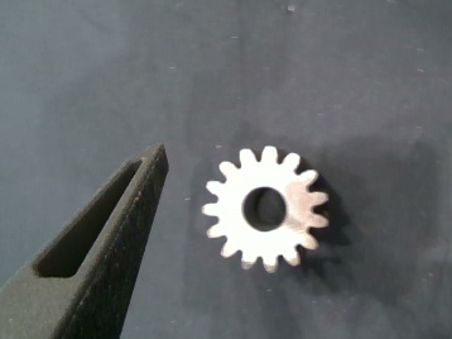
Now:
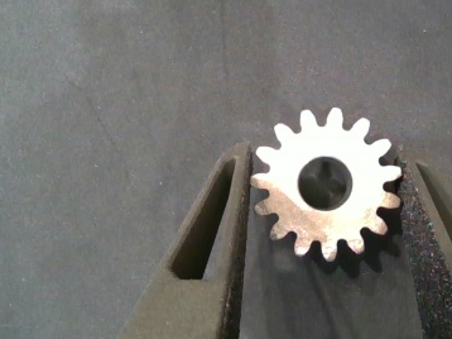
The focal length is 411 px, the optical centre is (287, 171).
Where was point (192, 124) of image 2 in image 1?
[213, 148]
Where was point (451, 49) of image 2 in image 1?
[443, 88]
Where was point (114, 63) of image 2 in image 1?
[148, 94]
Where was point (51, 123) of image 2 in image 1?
[94, 144]
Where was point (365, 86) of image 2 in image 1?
[365, 119]
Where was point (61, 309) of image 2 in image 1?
hidden
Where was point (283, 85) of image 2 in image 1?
[293, 116]
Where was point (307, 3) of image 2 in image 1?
[316, 43]
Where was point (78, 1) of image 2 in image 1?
[118, 39]
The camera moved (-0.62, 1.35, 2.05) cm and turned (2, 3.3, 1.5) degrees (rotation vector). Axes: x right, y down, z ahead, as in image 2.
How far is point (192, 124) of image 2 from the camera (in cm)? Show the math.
Same point in image 1: (213, 148)
Lens distortion: small
With the camera's turn undone = (213, 148) rotated by (-2, -3.3, -1.5) degrees = (188, 164)
Disparity in y = 164 - 124 = 40 px
Pixels from centre = 164 - 171 = -7 px
Depth = (focal length × move down - pixels from centre × move ahead) / disparity = (411 × 1.35 - (-7) × 2.05) / 40 = (554.85 - (-14.35)) / 40 = 569.2 / 40 = 14.2 cm
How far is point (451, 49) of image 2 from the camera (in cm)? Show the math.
Same point in image 1: (443, 88)
Lens distortion: small
With the camera's turn undone = (443, 88) rotated by (-2, -3.3, -1.5) degrees = (414, 101)
Disparity in y = 101 - 49 = 52 px
Pixels from centre = 101 - 171 = -70 px
Depth = (focal length × move down - pixels from centre × move ahead) / disparity = (411 × 1.35 - (-70) × 2.05) / 52 = (554.85 - (-143.5)) / 52 = 698.35 / 52 = 13.4 cm
